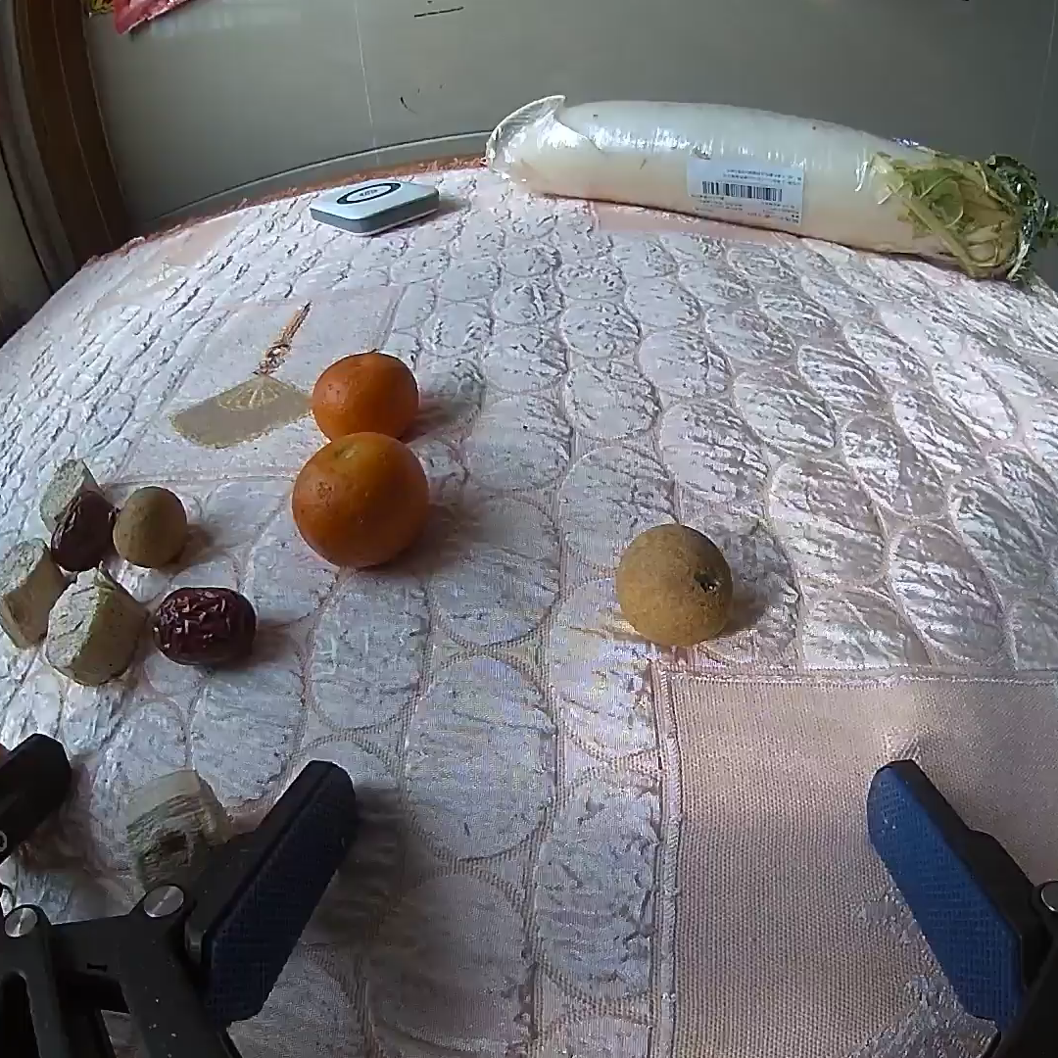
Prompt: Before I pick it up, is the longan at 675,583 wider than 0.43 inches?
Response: yes

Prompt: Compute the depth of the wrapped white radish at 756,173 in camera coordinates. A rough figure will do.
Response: about 10 inches

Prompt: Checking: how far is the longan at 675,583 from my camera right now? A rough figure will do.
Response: about 5 inches

